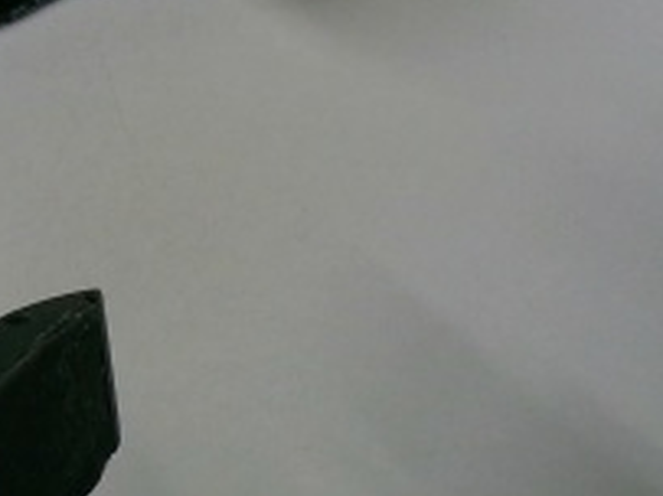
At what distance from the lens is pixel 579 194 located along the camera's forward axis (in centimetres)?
16.6

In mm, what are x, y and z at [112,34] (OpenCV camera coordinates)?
(-73, -72, 248)

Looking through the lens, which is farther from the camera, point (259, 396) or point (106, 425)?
point (259, 396)

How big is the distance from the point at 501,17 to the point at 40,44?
158 millimetres

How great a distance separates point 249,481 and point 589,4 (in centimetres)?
16.0

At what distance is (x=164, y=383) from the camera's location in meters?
0.166

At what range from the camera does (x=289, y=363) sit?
0.526 feet

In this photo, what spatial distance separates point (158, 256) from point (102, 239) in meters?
0.019

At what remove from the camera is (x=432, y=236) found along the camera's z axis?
0.557 feet

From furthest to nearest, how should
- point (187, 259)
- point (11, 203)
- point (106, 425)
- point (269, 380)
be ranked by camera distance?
1. point (11, 203)
2. point (187, 259)
3. point (269, 380)
4. point (106, 425)

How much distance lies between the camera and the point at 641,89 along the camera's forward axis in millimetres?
180

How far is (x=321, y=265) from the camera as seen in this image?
173 mm

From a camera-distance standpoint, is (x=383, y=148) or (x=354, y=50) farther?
(x=354, y=50)

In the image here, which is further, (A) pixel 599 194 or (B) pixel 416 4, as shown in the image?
(B) pixel 416 4

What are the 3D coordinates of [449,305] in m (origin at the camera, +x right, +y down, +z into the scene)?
(0.027, 0.013, 0.159)

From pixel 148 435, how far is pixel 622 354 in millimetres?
103

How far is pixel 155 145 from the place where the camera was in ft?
0.695

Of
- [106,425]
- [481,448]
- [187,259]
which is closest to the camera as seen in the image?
[106,425]

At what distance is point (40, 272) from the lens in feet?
0.638

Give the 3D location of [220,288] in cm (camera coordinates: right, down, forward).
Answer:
(-2.7, 1.0, 17.7)

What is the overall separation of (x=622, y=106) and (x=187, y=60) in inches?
5.24

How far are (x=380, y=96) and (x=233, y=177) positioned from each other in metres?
0.047

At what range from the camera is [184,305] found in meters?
0.177
